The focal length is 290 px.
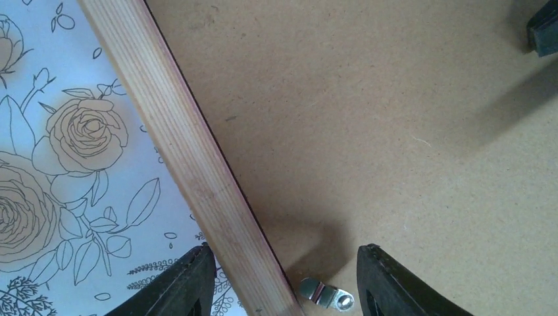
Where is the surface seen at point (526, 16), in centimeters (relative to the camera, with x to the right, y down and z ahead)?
(9.2, -5.3, 10.6)

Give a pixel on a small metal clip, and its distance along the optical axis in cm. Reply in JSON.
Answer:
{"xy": [326, 295], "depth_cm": 10.4}

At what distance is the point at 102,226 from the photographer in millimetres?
102

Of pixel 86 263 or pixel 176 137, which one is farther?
pixel 86 263

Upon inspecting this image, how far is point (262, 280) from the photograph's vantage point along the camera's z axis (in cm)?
9.0

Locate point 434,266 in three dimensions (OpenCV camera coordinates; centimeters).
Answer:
(6.0, 4.3, 11.0)

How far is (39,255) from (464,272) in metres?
0.16

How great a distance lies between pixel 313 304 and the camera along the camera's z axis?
10.5 cm

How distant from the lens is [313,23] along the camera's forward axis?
0.317ft

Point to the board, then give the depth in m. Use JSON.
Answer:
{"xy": [394, 118], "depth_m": 0.103}

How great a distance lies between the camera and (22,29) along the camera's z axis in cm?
9.3

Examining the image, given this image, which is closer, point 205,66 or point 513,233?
point 205,66

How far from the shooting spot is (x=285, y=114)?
9.8 centimetres

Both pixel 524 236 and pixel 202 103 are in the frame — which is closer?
pixel 202 103

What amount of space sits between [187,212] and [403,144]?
0.273 ft

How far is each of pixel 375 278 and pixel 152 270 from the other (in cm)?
8.0

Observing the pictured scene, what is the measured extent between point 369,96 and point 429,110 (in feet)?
0.08

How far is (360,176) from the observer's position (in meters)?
0.10

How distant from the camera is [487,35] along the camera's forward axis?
10.5cm
